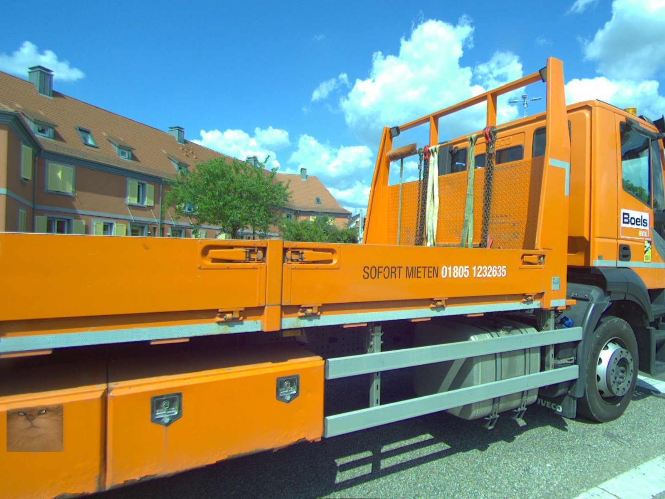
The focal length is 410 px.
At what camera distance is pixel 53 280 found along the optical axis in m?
1.51

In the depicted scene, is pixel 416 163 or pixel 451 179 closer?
pixel 451 179

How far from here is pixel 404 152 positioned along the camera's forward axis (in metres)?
4.82

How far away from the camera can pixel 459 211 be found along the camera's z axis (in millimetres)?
4065

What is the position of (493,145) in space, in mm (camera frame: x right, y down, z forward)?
(1576, -971, 3932)

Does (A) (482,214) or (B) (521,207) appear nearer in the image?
(B) (521,207)

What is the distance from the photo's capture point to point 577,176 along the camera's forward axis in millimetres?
3625

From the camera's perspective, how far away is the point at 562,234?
147 inches

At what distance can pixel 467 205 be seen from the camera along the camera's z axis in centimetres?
399

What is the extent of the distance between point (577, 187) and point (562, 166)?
22.2 inches

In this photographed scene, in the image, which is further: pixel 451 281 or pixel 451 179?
pixel 451 179

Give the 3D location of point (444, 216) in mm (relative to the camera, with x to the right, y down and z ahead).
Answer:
(1194, -334, 4305)

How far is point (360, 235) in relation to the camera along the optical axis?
16.9 ft

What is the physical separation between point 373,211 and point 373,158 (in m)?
0.63

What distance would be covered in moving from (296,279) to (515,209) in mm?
2396

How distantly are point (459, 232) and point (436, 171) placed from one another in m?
0.82

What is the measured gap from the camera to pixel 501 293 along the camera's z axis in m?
2.77

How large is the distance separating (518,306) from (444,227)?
1.51 meters

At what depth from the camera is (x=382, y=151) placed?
5.08 m

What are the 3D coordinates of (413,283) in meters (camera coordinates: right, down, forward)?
(0.48, 0.19, 2.37)

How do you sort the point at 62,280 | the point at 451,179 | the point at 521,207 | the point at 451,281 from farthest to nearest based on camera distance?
the point at 451,179 > the point at 521,207 > the point at 451,281 > the point at 62,280

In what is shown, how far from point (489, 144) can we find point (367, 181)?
1636mm

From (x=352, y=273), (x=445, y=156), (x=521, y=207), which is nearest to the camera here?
(x=352, y=273)
